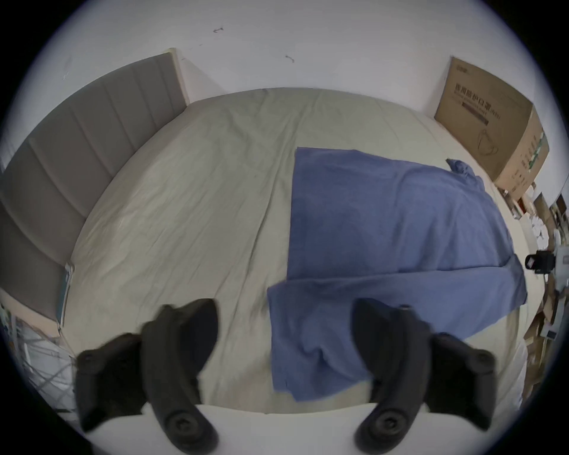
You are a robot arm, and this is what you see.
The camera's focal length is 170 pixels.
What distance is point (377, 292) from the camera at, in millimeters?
163 millimeters.
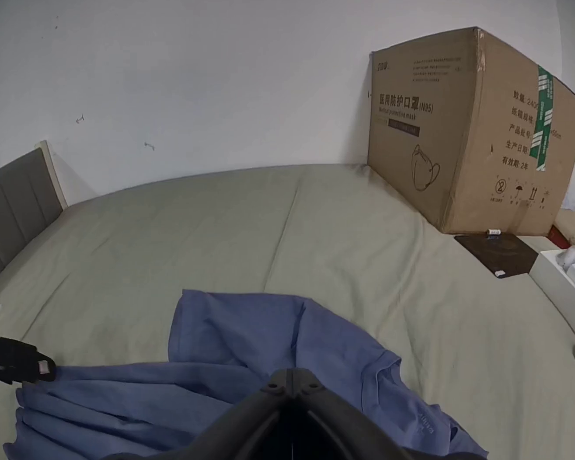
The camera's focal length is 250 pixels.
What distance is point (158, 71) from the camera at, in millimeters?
791 millimeters.
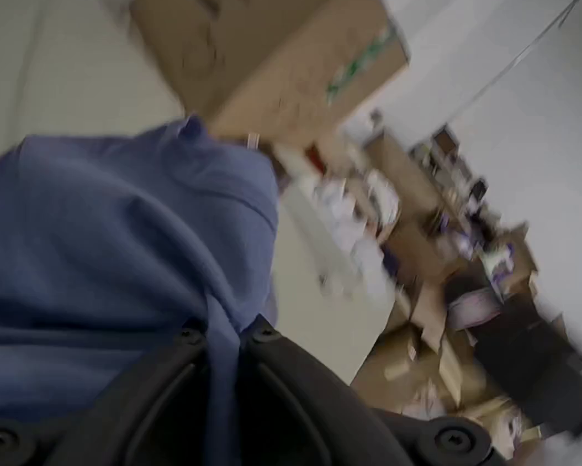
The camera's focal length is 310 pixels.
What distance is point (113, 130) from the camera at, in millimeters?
418 millimeters.
